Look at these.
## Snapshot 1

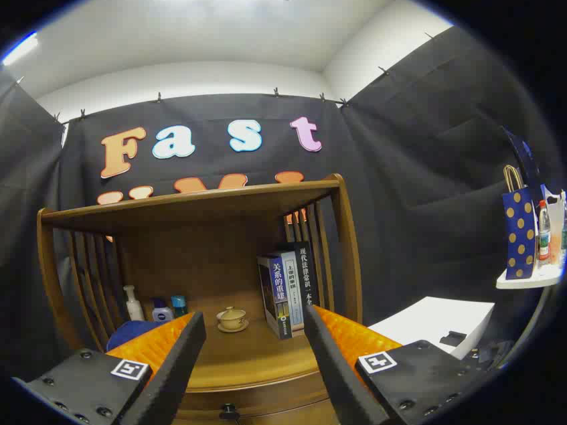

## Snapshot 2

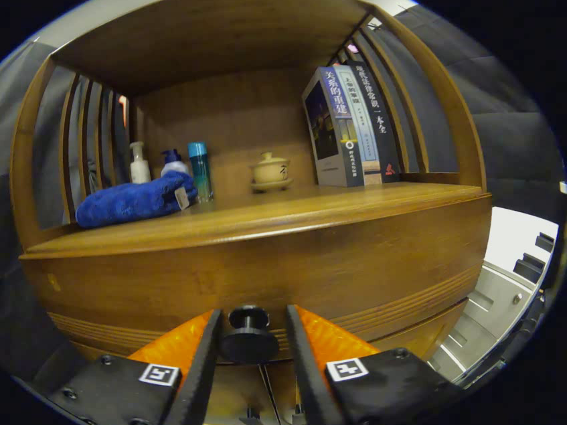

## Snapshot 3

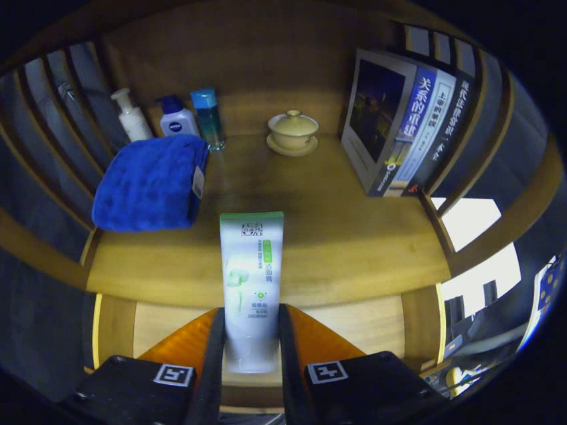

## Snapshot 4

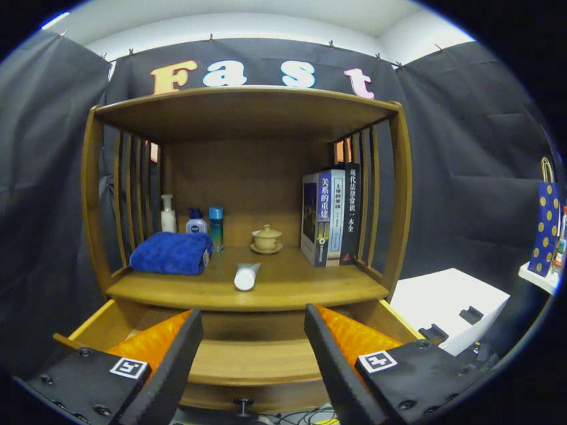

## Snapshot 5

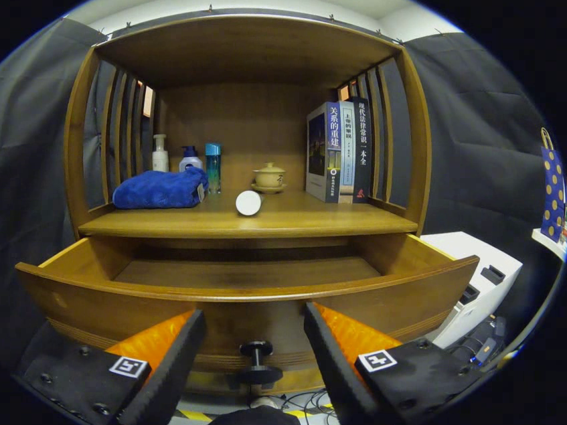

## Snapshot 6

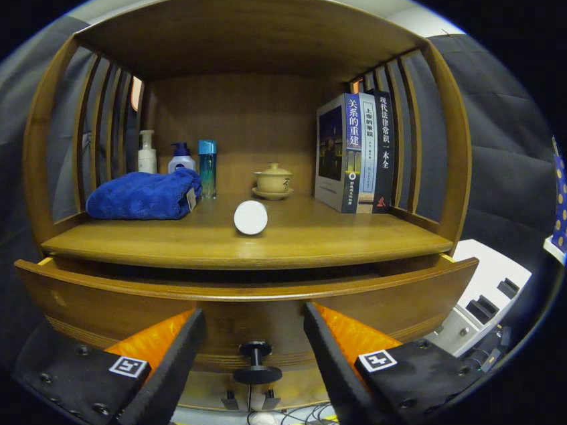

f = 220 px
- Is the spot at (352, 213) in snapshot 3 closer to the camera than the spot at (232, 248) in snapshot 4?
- Yes.
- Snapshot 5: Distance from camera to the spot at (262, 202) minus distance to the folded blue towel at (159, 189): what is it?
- Approximately 103mm.
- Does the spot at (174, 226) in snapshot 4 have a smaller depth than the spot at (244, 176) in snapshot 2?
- No.
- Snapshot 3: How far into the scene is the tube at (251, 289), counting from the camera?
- Approximately 121mm.
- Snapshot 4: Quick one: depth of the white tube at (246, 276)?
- Approximately 393mm.
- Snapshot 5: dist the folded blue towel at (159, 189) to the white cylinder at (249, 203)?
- Approximately 188mm.
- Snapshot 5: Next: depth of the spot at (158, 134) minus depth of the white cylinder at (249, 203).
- Approximately 217mm.
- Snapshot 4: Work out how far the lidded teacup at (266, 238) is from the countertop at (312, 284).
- Approximately 231mm.
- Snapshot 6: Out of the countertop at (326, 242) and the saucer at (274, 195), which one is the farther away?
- The saucer.
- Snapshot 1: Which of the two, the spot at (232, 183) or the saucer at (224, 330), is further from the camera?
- The spot at (232, 183).
